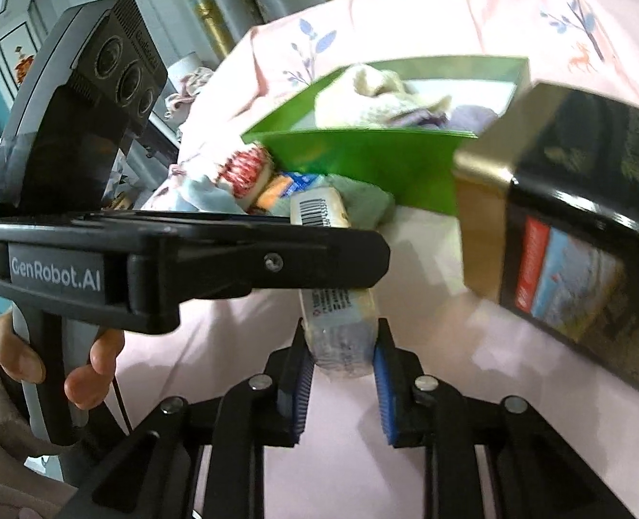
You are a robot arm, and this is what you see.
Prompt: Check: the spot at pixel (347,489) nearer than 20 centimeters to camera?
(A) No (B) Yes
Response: B

